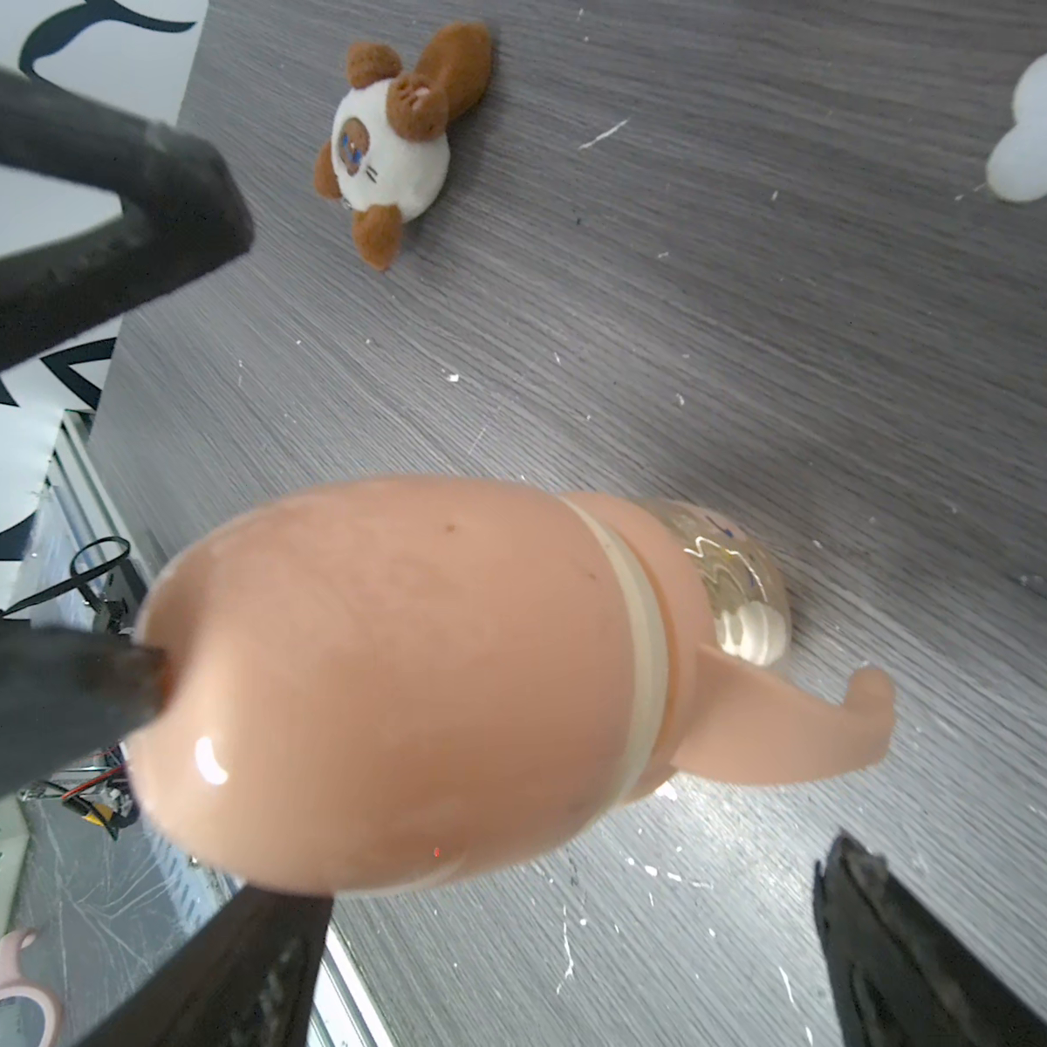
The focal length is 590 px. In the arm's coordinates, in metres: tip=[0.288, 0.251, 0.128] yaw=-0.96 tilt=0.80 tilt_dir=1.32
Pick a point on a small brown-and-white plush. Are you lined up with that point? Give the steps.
Small brown-and-white plush: pixel (393, 136)
Where the gripper would land if lowered vertically: (791, 735)
Gap right in the picture ≈ -0.158 m
Gap up in the picture ≈ 0.233 m
Picture right, in the arm's axes = (cos(yaw), sin(yaw)) = (cos(-0.96), sin(-0.96)) = (0.574, -0.819)
Picture up, in the arm's axes = (-sin(yaw), cos(yaw)) = (0.819, 0.574)
Move = gap right · picture right + gap up · picture up = -0.158 · (0.574, -0.819) + 0.233 · (0.819, 0.574) = (0.100, 0.263) m
Goal = tip + move = (0.288, 0.251) + (0.100, 0.263) = (0.388, 0.514) m
Length of the move = √(0.100² + 0.263²) = 0.281 m
Lined up (within 0.02 m)? 0.281 ≥ 0.02, so no
